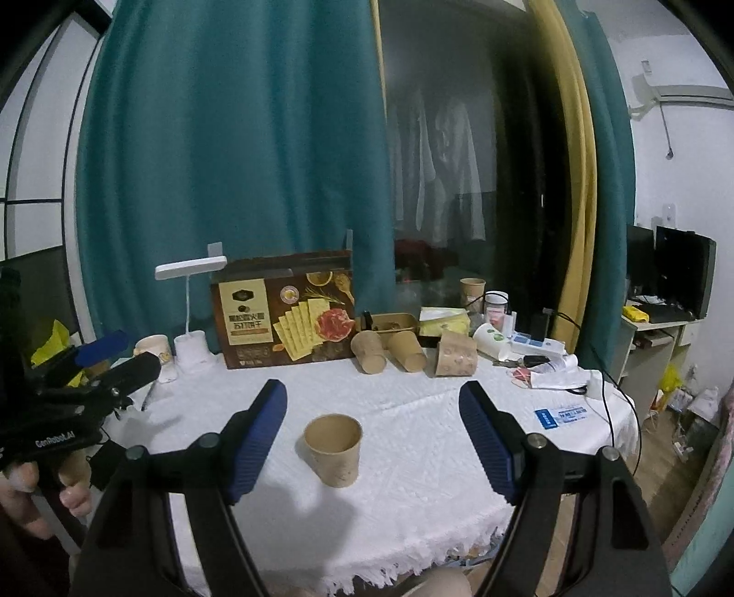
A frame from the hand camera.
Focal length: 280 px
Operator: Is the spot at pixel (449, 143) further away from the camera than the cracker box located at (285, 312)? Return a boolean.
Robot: true
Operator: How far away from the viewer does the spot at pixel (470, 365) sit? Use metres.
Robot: approximately 0.543 m
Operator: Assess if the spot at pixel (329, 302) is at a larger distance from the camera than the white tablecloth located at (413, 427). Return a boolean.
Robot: true
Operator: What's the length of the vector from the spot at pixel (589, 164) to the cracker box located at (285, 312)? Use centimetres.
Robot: approximately 113.6 cm
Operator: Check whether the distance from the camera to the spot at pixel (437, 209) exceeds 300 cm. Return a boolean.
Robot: false
